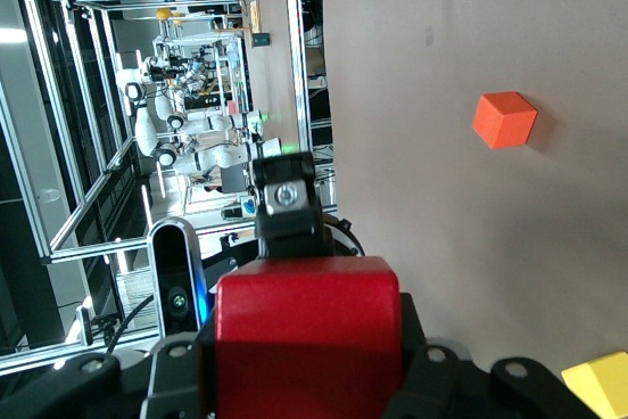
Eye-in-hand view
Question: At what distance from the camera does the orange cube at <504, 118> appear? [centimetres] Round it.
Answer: roughly 50 centimetres

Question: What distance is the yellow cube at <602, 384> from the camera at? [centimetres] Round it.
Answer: roughly 42 centimetres

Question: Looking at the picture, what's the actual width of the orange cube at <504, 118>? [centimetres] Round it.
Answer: roughly 7 centimetres

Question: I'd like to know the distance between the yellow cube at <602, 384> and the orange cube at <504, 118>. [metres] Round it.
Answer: roughly 0.28 metres

